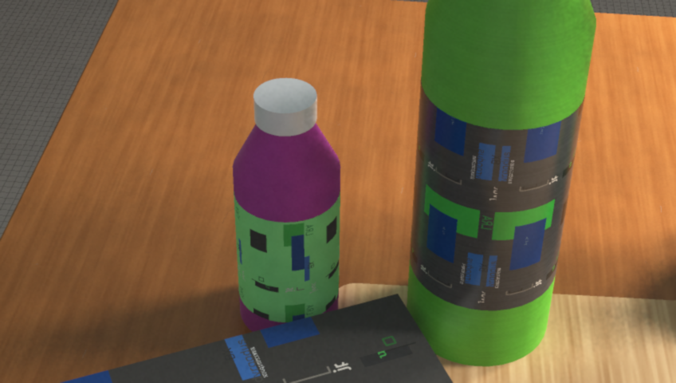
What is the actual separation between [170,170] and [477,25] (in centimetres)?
29.9

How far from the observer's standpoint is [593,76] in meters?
0.846

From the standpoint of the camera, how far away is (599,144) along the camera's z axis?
2.571 ft

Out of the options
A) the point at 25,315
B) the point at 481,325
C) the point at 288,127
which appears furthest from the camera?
the point at 25,315

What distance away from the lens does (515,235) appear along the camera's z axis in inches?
22.62

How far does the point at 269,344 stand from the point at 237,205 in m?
0.071

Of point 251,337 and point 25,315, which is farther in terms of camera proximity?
point 25,315

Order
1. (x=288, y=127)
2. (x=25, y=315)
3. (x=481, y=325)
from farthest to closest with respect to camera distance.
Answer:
(x=25, y=315), (x=481, y=325), (x=288, y=127)

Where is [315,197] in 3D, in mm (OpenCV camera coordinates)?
(-11, 3, 585)

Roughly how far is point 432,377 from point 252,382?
87 mm

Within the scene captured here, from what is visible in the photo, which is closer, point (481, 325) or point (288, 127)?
point (288, 127)

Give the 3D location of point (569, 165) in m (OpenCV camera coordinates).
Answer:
(0.109, -0.012, 0.571)

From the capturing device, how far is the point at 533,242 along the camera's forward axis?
58.2 centimetres

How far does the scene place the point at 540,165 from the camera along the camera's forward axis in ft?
1.810

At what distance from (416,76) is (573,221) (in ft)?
0.582

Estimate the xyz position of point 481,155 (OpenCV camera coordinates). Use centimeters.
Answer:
(6.5, -1.6, 54.6)

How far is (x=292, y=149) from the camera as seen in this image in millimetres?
576

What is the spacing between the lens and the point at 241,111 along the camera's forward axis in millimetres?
809

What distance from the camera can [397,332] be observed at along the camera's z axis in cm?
61.5

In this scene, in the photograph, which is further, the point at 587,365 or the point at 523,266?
the point at 587,365

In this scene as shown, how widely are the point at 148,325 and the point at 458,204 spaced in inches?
7.45

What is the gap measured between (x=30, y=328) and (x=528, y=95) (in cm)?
29.8

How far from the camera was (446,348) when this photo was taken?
2.060 ft
